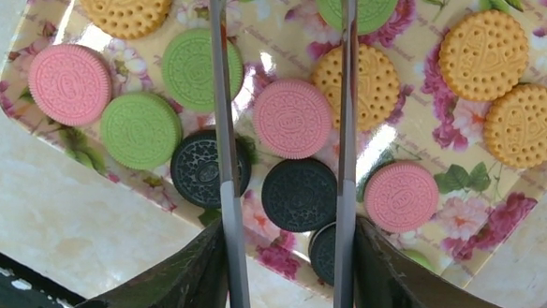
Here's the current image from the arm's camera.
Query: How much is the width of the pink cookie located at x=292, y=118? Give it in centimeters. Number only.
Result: 4.4
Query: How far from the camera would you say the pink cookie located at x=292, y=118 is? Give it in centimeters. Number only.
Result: 22.1
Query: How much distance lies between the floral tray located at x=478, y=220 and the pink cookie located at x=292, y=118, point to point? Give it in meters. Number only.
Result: 0.138
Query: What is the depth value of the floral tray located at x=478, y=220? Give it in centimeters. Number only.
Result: 26.0
